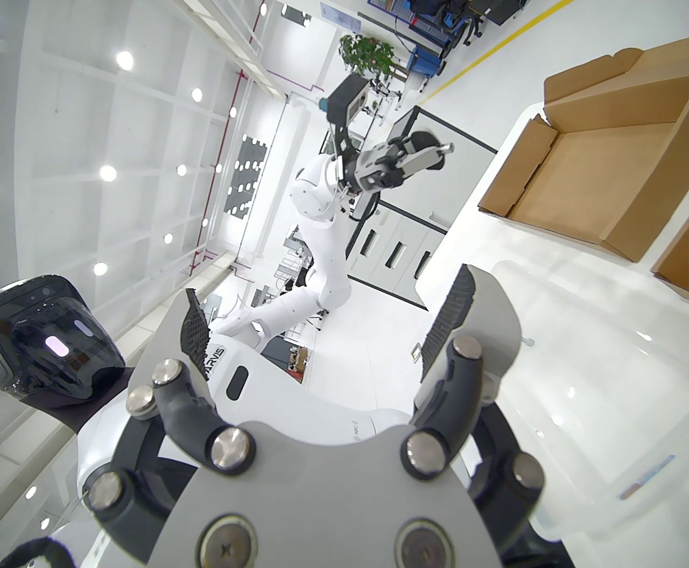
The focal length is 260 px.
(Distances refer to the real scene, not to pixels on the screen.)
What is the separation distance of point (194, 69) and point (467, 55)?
160.61 inches

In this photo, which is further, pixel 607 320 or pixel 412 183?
pixel 412 183

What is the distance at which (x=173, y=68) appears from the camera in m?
3.422

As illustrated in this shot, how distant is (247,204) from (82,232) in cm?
316.7

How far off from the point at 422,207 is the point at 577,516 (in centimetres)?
104.8

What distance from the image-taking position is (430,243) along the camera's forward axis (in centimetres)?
120.0

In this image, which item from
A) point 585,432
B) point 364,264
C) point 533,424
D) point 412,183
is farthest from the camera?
point 364,264

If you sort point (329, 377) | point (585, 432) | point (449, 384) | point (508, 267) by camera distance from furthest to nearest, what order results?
point (329, 377) → point (508, 267) → point (585, 432) → point (449, 384)

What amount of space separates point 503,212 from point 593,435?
0.449 meters

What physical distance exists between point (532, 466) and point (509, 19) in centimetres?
427.1

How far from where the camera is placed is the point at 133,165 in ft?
11.560

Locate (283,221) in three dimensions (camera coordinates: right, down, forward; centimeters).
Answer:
(-114.8, -129.6, 591.4)

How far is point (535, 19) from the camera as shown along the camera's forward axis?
1.991 meters

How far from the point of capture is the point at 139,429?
0.068m

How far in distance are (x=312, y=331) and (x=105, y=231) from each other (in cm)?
415.5

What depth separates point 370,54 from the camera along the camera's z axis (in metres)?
4.575

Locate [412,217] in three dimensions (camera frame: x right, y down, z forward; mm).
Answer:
(349, -276, 1145)

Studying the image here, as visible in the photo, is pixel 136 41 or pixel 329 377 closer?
pixel 136 41

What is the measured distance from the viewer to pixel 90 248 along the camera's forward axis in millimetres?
3393

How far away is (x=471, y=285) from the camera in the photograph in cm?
9.3

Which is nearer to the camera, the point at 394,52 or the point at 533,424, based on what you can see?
the point at 533,424

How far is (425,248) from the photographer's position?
1216 mm

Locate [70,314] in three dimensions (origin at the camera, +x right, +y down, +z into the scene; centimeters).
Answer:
(-43.4, 5.8, 41.2)
